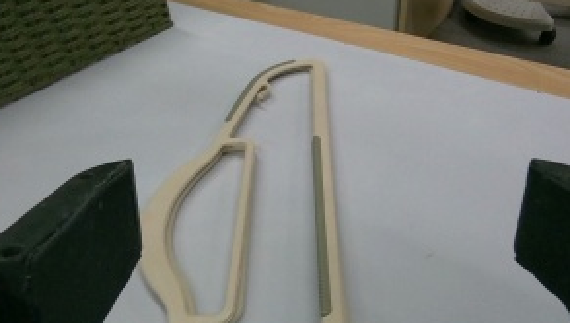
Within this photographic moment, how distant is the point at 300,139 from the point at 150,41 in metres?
0.273

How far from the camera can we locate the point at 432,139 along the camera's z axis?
1.092 ft

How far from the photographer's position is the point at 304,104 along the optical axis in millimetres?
384

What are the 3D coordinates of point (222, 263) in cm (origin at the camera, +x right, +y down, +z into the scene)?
(-3.8, 6.2, 25.9)

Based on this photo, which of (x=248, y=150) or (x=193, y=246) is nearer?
(x=193, y=246)

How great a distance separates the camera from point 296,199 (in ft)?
0.967

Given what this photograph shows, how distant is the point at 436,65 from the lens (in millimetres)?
459

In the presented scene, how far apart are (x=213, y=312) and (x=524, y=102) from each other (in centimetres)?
30.7

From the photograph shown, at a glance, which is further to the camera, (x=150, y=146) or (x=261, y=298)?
(x=150, y=146)

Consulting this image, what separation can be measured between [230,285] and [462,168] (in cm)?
18.4

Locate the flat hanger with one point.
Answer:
(246, 199)

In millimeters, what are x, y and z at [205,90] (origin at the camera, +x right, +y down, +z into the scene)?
(-78, -70, 414)

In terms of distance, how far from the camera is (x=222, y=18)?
550 mm

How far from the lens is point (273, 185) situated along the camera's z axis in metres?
0.307

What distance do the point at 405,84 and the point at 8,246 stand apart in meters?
0.377

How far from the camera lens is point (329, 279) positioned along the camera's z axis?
23.8cm

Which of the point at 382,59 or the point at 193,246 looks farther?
the point at 382,59

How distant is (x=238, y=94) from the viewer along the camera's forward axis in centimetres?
40.6
